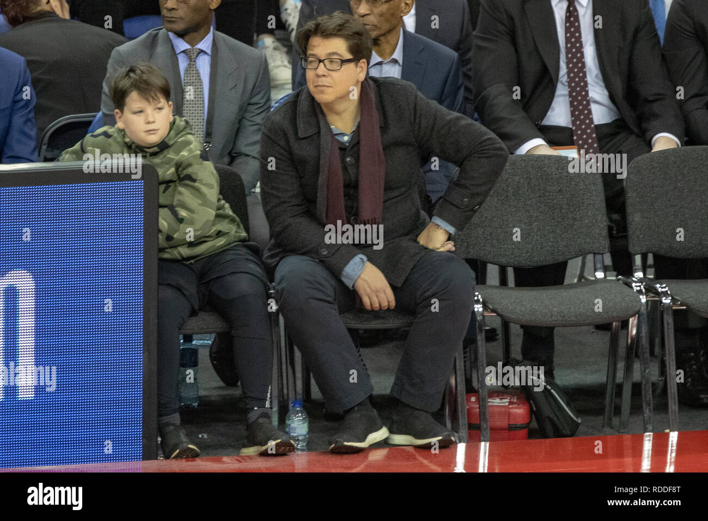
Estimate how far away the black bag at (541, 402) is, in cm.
573.8
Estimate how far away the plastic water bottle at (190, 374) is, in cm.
664.8
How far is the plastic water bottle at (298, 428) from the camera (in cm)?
563.3
